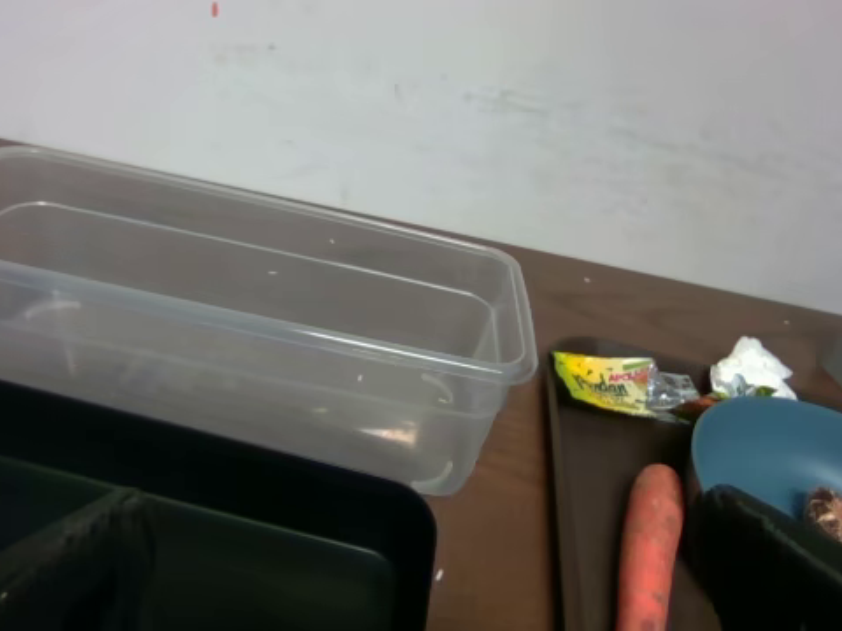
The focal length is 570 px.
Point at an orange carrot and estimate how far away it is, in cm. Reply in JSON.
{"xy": [655, 516], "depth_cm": 29.6}
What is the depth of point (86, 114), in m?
0.56
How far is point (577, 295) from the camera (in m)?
0.56
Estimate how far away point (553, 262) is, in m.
0.61
